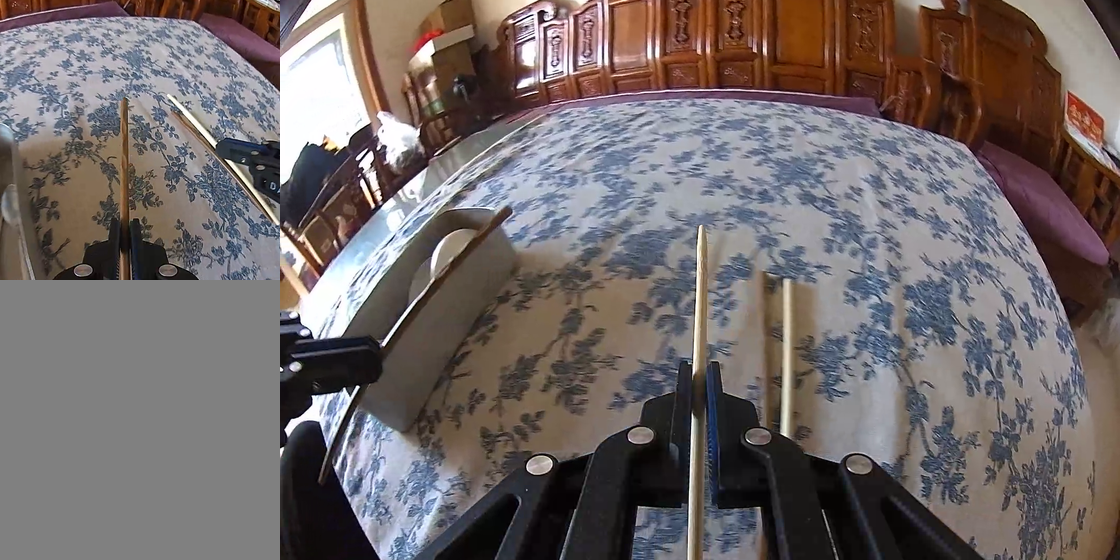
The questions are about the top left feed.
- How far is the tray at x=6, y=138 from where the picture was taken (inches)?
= 8.7
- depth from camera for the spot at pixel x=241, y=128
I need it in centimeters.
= 34.7
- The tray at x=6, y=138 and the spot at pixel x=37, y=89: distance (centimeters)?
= 14.6
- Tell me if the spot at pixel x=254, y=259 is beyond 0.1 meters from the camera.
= yes
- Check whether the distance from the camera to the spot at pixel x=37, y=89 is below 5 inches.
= no
